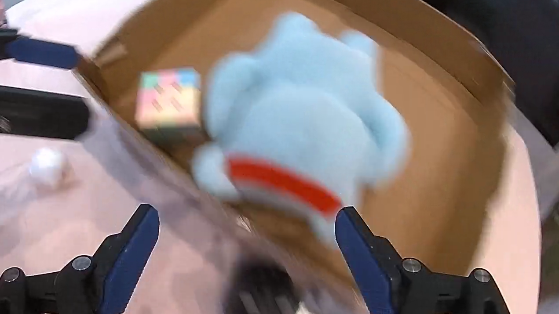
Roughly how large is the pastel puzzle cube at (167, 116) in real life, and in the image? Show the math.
Real size ≈ 6.7 cm
Edge pixels: (167, 69), (168, 143)
Apparent size = √((168 - 167)² + (143 - 69)²) = 74 px
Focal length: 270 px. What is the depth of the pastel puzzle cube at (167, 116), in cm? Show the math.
Depth = focal length · real size / apparent size = 270 · 6.7 / 74 = 24.4 cm
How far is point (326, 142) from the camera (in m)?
0.17
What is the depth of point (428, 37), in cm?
29.2
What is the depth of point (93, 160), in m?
0.25
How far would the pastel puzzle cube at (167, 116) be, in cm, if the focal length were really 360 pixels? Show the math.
Depth = focal length · real size / apparent size = 360 · 6.7 / 74 = 32.6 cm
